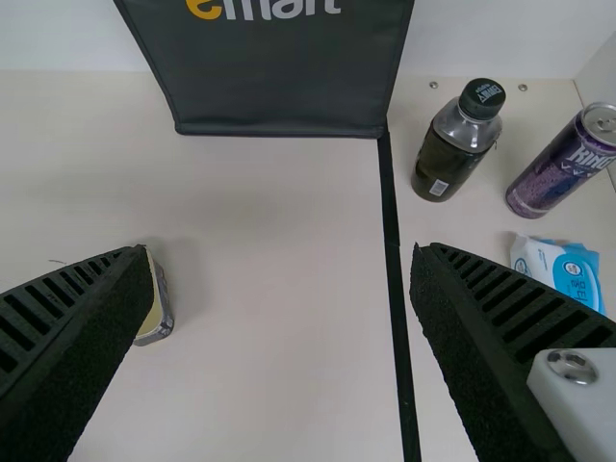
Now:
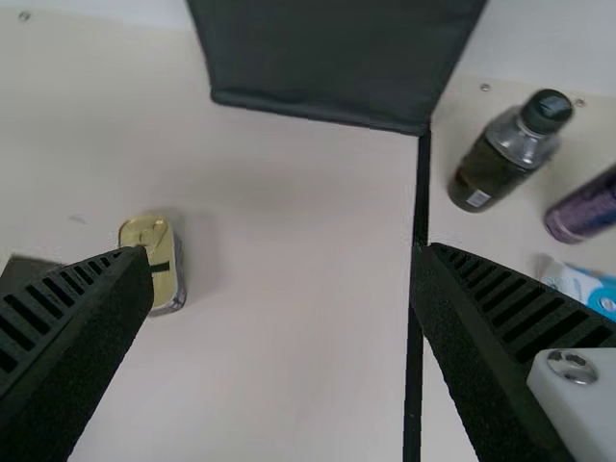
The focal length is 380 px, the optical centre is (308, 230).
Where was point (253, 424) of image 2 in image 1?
[255, 436]
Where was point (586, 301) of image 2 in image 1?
[551, 269]
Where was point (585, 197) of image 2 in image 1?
[536, 172]
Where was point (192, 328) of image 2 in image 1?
[183, 352]
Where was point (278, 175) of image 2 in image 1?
[249, 194]
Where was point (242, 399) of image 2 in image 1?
[241, 413]
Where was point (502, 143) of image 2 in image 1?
[449, 133]
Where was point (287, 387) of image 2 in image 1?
[283, 394]
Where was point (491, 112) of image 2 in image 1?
[441, 106]
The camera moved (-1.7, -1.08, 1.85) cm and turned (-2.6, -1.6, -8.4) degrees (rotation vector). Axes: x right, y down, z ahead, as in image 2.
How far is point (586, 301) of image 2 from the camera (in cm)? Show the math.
Same point in image 1: (551, 269)
Lens distortion: small
Without the rotation = (551, 269) rotated by (2.6, 1.6, 8.4) degrees = (558, 288)
Disparity in x = 558 - 586 = -28 px
Pixels from centre = 558 - 308 = 250 px
Depth = (focal length * move right - pixels from centre * move ahead) / disparity = (380 * (-1.7) - 250 * 1.85) / (-28) = (-646 - 462.5) / (-28) = -1108.5 / (-28) = 39.6 cm
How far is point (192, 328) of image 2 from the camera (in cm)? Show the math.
Same point in image 1: (183, 352)
Lens distortion: small
Without the rotation = (183, 352) rotated by (2.6, 1.6, 8.4) degrees = (181, 314)
Disparity in y = 314 - 328 = -14 px
Pixels from centre = 314 - 230 = 84 px
Depth = (focal length * move down - pixels from centre * move ahead) / disparity = (380 * (-1.08) - 84 * 1.85) / (-14) = (-410.4 - 155.4) / (-14) = -565.8 / (-14) = 40.4 cm
